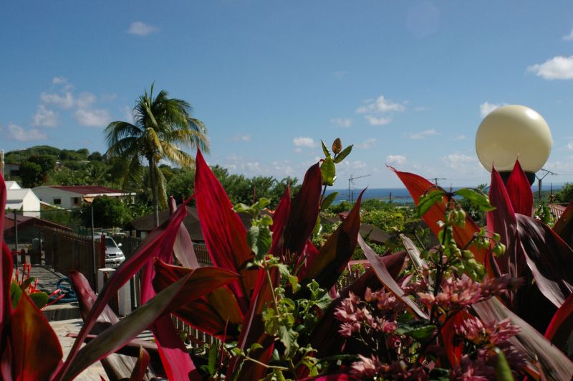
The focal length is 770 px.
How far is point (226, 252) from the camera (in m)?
3.597
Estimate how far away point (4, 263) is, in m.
3.570
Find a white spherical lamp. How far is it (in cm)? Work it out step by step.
Location: (513, 140)
Opposite edges: (475, 137), (552, 143)
Size in the image = √((552 − 475)² + (143 − 137)²) = 77 px
Physical size ≈ 40.0 cm
Distance from the camera = focal length × physical size / size in the image = 770 × 40.0 / 77 = 400.0 cm
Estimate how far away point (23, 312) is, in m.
3.566
